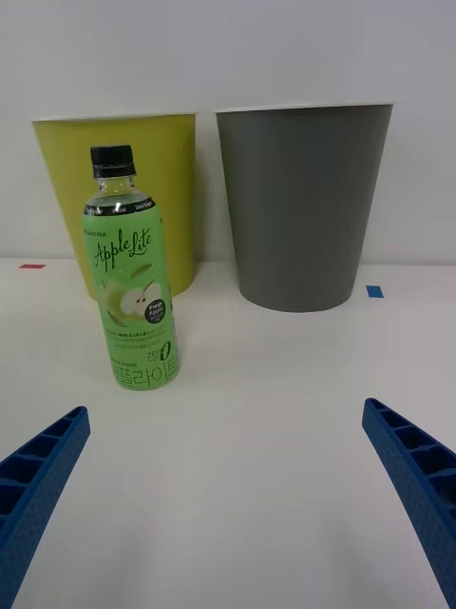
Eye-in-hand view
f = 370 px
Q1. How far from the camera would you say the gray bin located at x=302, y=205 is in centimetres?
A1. 40.1 cm

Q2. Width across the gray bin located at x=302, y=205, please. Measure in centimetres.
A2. 16.8 cm

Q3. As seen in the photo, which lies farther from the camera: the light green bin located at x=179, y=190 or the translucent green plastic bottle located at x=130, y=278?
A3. the light green bin

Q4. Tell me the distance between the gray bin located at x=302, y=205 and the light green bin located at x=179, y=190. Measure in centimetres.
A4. 15.8 cm

